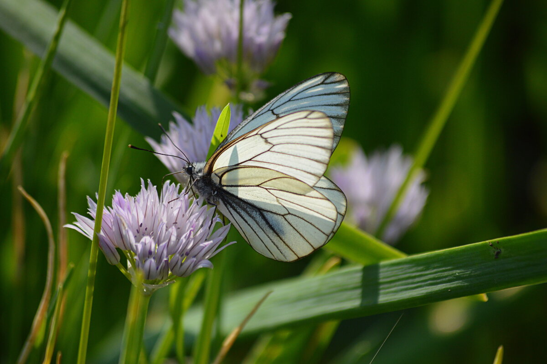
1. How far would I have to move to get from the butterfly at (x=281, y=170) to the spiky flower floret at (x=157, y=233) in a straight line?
4.4 cm
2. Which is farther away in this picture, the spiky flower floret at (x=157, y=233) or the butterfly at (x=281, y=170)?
the butterfly
